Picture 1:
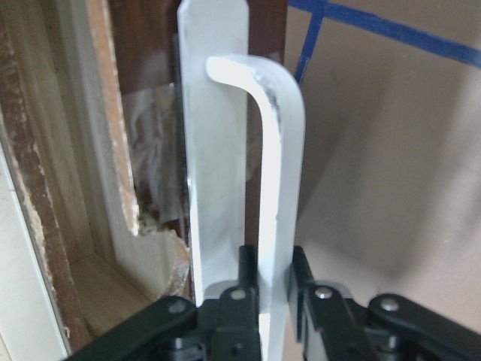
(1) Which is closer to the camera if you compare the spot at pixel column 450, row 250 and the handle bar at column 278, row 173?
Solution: The handle bar at column 278, row 173.
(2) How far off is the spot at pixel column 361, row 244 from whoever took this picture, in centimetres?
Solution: 29.4 cm.
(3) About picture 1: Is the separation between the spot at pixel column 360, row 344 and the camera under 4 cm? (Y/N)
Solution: N.
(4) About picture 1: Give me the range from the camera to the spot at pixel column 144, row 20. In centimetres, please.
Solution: 9.8 cm.
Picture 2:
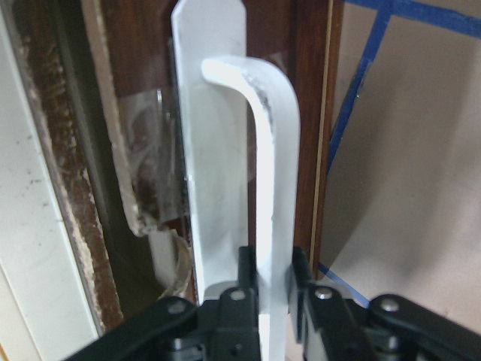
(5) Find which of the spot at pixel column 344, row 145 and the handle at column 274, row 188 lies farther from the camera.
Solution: The spot at pixel column 344, row 145.
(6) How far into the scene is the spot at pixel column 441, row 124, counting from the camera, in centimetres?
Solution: 22.4 cm.
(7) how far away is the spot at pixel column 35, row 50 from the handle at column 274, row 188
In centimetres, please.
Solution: 9.5 cm.
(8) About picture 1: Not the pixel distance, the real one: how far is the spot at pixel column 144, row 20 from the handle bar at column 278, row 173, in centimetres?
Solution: 5.8 cm.
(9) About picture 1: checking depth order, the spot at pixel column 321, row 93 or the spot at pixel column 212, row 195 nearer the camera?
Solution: The spot at pixel column 212, row 195.
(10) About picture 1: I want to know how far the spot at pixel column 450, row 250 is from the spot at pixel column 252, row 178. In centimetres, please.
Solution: 17.9 cm.
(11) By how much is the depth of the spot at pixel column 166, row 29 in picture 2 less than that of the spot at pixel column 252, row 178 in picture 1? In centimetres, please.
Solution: 4.3 cm.
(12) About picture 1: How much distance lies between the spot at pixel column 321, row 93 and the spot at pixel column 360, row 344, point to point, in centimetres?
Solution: 22.1 cm.
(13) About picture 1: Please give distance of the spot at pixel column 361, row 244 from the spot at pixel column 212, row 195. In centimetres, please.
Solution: 20.1 cm.
